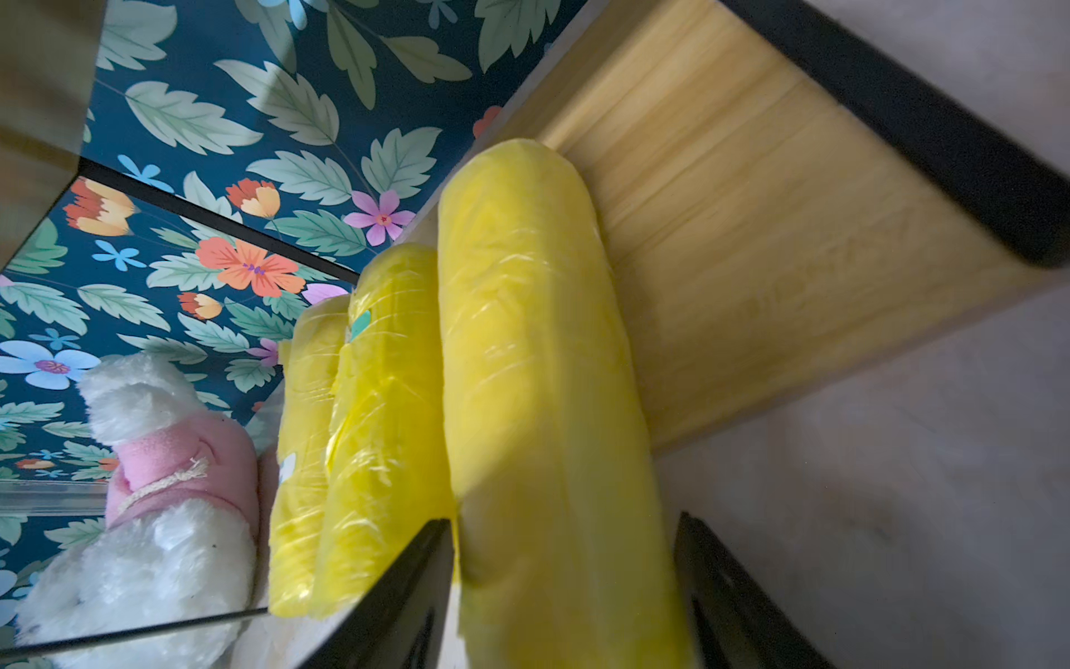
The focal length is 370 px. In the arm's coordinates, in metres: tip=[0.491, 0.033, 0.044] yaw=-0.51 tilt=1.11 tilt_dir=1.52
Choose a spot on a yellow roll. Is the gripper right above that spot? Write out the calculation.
Yellow roll: at (539, 376)
Spot straight below the gripper: (572, 542)
Offset right in the picture ≈ 0.005 m (as if seen from straight overhead; perspective puts the point's pixel left of the landing spot)
Offset up in the picture ≈ 0.036 m
Picture right, in the arm's axes = (cos(yaw), sin(yaw)) = (cos(-0.51), sin(-0.51)) = (0.873, -0.488)
Picture up, in the arm's axes = (-sin(yaw), cos(yaw)) = (0.488, 0.873)
Move = offset right · picture right + offset up · picture up = 0.005 · (0.873, -0.488) + 0.036 · (0.488, 0.873) = (0.022, 0.029) m
New position = tip + move = (0.491, 0.033) + (0.022, 0.029) = (0.513, 0.062) m
Length of the move = √(0.022² + 0.029²) = 0.036 m
Lined up (within 0.02 m)? 0.036 ≥ 0.02, so no
